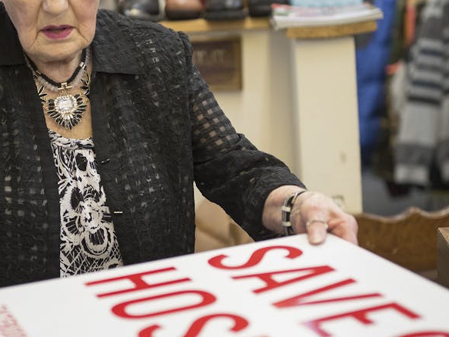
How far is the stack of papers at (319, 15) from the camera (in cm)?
292.0
